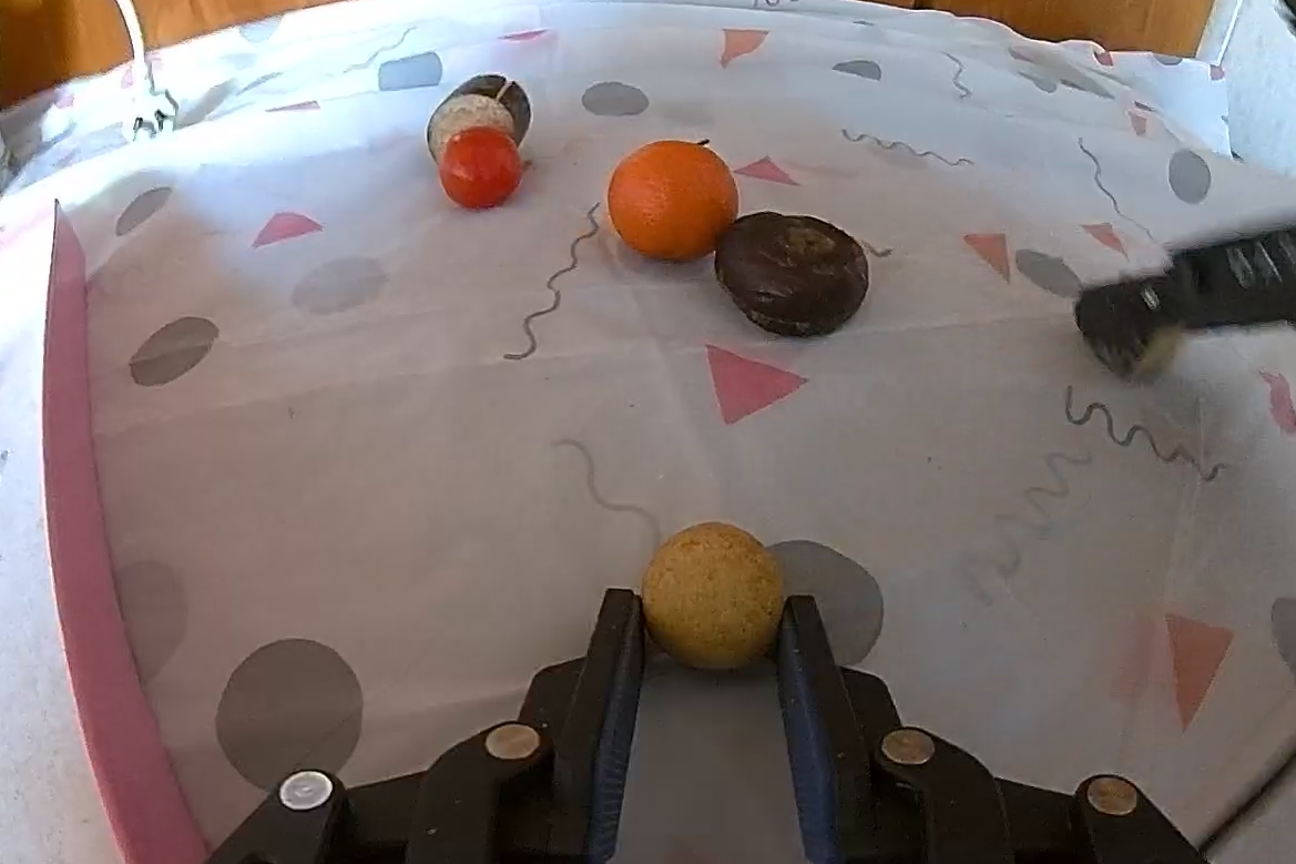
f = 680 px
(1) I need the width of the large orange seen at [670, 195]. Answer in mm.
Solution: 39 millimetres
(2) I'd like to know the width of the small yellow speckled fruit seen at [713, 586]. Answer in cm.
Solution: 2.4 centimetres
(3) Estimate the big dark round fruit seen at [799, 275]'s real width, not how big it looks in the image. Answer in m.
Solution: 0.043 metres
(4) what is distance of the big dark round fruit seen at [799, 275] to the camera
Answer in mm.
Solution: 179 millimetres
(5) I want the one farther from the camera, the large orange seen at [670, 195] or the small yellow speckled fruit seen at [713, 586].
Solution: The large orange
